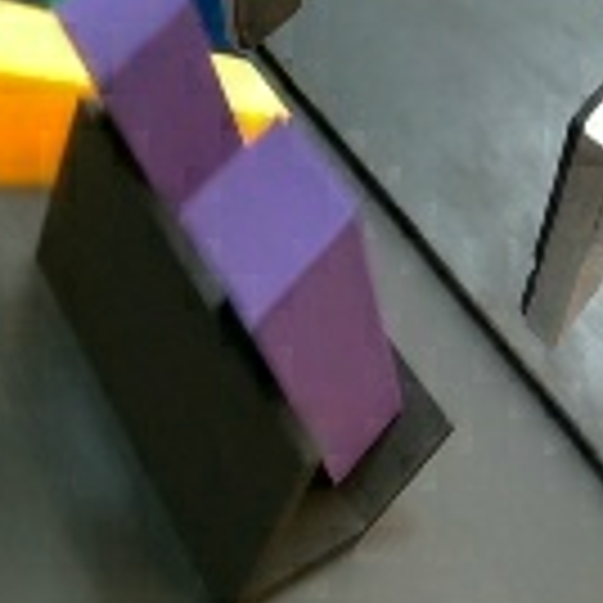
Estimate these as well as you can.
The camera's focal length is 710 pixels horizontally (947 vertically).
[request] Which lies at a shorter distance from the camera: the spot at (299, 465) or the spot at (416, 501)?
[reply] The spot at (299, 465)
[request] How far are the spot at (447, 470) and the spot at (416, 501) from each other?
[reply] 2.9 centimetres
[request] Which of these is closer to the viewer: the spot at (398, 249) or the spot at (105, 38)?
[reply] The spot at (105, 38)
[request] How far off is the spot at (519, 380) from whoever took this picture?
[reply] 37.7 centimetres
